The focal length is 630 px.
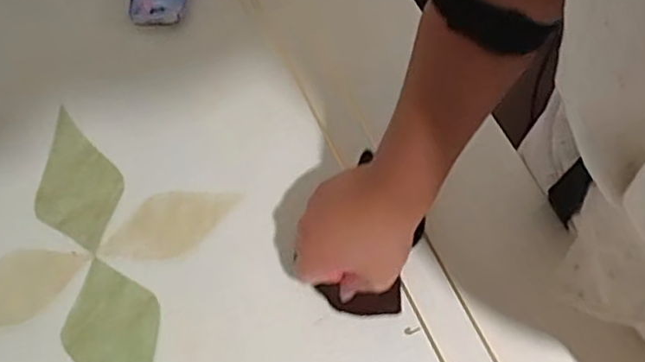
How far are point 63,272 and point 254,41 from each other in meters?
0.297

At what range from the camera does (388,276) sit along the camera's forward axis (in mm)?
482

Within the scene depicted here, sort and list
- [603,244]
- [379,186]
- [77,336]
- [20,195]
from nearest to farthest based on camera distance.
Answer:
[603,244] < [379,186] < [77,336] < [20,195]

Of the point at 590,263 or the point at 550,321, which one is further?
the point at 550,321

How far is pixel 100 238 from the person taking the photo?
57.2 cm

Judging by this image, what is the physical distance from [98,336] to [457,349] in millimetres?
299

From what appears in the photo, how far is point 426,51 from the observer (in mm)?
412

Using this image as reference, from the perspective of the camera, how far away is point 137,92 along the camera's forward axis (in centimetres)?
64.3

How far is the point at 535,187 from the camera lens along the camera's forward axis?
602mm

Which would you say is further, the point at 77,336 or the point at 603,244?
the point at 77,336

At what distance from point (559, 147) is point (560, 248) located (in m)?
0.108

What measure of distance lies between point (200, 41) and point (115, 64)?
0.090 meters

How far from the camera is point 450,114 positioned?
42.2 cm

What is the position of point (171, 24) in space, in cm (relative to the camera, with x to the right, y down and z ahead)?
(-16.1, -16.8, 66.5)

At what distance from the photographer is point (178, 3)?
666 mm

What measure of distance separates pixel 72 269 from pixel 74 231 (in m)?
0.035

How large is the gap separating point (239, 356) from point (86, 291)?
14.5 centimetres

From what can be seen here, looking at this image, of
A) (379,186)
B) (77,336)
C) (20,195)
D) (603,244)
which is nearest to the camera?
(603,244)

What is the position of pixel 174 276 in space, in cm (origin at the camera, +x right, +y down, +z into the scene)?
(-13.0, 8.2, 56.1)

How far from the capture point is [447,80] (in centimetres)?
41.4

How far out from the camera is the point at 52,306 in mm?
551

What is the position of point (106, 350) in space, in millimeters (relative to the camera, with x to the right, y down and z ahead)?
(-178, 139, 532)
